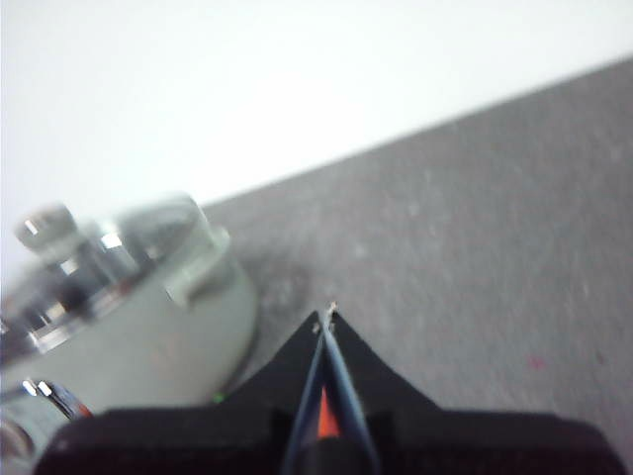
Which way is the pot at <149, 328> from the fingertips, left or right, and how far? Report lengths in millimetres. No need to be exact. Left by 129 millimeters
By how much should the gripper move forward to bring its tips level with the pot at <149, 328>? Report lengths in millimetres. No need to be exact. 170 millimeters
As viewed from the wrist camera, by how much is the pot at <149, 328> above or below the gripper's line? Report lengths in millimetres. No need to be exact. Down by 111 millimeters
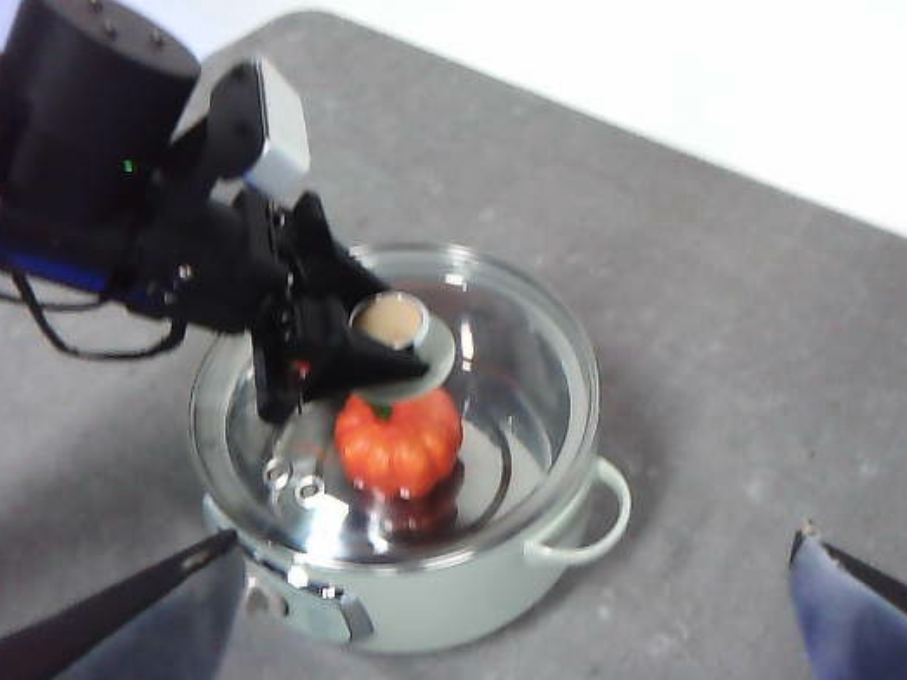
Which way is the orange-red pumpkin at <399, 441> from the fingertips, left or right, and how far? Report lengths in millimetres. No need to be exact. Left by 74 millimeters
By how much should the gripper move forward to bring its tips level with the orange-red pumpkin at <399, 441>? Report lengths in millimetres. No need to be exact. 325 millimeters
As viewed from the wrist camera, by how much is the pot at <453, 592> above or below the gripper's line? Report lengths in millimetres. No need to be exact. Down by 179 millimeters
